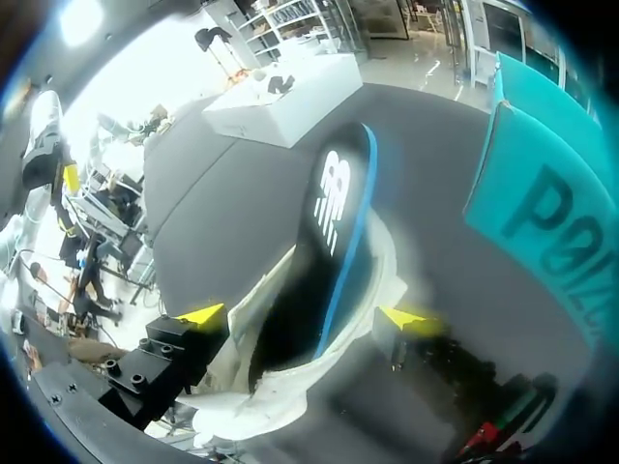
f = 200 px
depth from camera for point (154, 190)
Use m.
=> 0.624
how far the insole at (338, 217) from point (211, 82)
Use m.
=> 4.975
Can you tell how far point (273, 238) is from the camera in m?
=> 0.283
